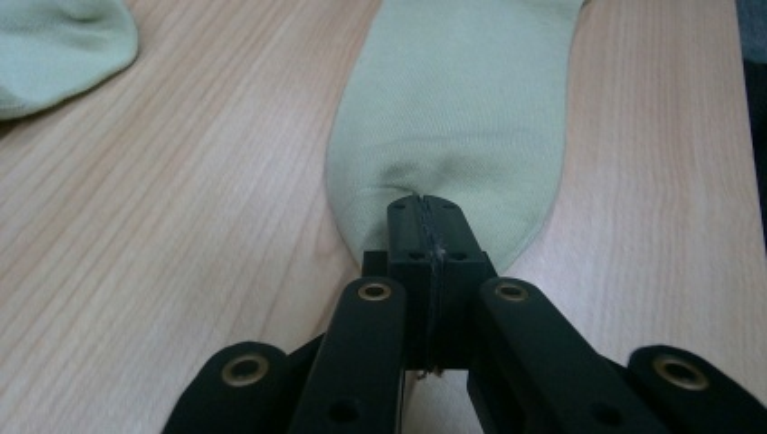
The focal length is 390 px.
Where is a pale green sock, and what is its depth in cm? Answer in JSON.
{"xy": [449, 131], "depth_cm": 11.6}
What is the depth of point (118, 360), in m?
0.098
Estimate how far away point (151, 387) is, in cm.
9.5
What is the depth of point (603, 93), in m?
0.146
